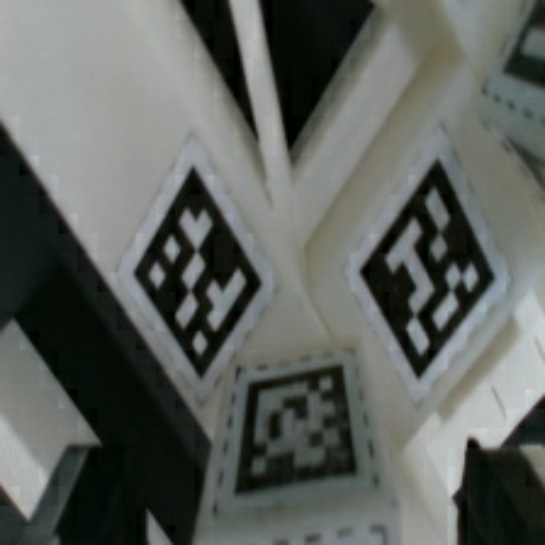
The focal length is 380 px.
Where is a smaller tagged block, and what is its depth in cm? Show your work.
Position in the image: (295, 458)
Opposite edges: (215, 447), (380, 447)
Apparent span = 380 - 215 = 165 px
Physical span: about 2.8 cm
Distance = focal length * physical span / apparent span = 380 * 2.8 / 165 = 6.4 cm
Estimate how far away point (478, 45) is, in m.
0.069
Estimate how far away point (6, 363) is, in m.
0.192
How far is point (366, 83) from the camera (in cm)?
8.0
